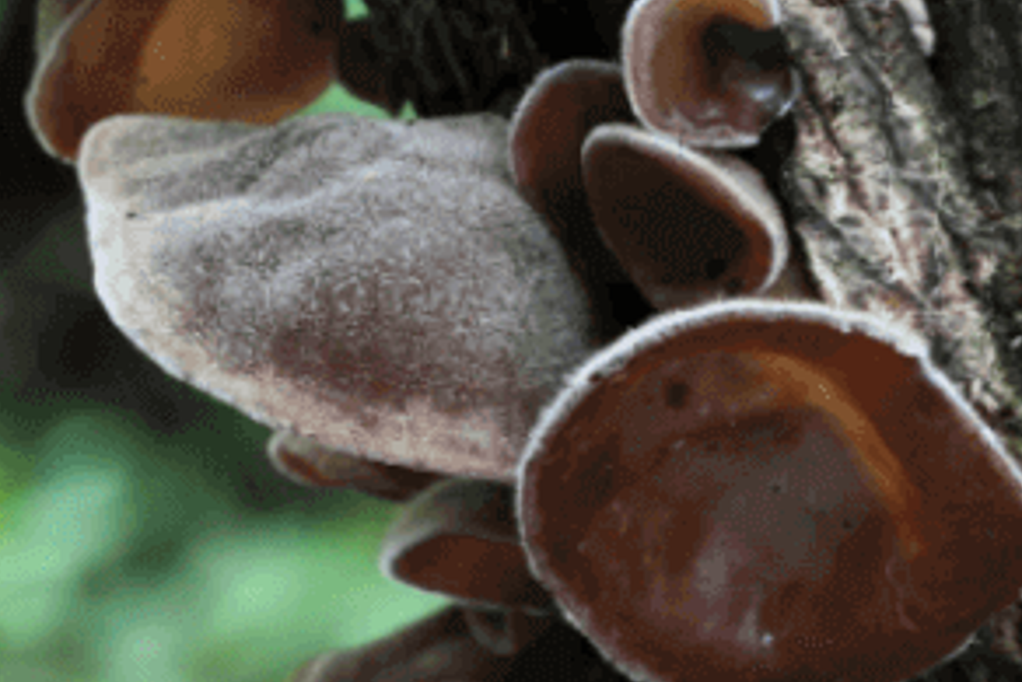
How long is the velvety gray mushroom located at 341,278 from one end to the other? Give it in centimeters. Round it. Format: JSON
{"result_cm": 5}
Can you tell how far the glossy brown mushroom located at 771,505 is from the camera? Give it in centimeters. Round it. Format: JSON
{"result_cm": 27}
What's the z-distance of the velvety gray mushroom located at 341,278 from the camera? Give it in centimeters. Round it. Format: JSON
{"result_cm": 28}
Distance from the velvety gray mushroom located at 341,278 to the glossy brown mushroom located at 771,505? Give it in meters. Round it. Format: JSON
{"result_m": 0.04}
